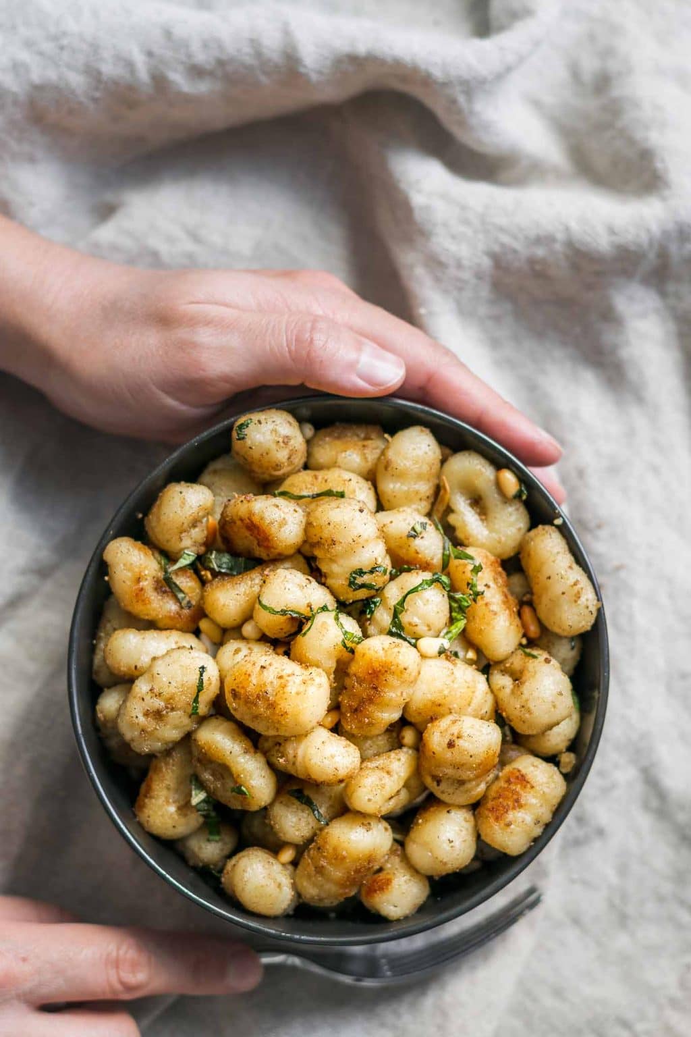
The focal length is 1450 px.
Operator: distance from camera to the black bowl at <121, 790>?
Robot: about 44.3 centimetres
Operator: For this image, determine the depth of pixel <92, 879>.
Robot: about 52.1 centimetres
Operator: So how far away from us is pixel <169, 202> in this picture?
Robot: about 54.2 centimetres
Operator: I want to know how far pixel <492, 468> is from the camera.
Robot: about 44.7 centimetres
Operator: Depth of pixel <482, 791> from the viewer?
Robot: about 42.1 centimetres
